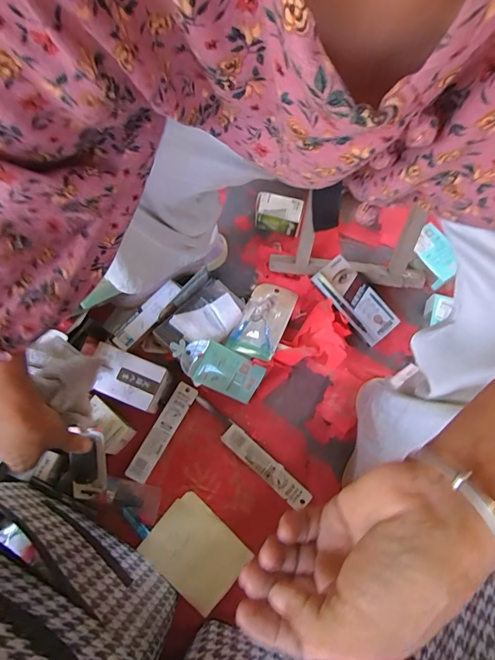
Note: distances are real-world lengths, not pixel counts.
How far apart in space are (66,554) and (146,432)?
209 millimetres

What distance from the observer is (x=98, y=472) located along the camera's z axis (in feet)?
1.85

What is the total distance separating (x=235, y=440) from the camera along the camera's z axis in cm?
63.1

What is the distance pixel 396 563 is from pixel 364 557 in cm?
1.4

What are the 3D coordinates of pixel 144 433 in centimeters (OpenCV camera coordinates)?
(-16.8, 16.9, 62.7)

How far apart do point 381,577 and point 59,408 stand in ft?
1.22

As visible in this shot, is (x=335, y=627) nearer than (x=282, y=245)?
Yes

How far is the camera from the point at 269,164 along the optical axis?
291mm

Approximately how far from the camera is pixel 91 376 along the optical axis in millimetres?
458

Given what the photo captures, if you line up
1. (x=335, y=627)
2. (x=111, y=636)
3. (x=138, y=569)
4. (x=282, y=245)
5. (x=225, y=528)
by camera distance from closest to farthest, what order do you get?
(x=335, y=627) → (x=111, y=636) → (x=138, y=569) → (x=225, y=528) → (x=282, y=245)

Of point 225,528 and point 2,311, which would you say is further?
point 225,528

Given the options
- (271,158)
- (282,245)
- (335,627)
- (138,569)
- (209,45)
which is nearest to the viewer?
(335,627)

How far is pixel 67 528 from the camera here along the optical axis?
484 millimetres

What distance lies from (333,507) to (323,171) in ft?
0.64

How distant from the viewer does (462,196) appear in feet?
0.74

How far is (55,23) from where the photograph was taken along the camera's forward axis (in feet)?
0.51

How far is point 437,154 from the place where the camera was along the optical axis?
7.54 inches

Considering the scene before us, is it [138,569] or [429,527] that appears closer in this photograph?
[429,527]

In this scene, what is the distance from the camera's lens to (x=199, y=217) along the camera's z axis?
0.43 meters

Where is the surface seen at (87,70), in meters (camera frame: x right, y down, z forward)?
(-0.073, -0.117, 0.174)

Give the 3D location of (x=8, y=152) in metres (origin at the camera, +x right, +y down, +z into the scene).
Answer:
(-0.134, -0.099, 0.215)

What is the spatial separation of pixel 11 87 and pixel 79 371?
1.048ft

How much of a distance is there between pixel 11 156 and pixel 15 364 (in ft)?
0.62
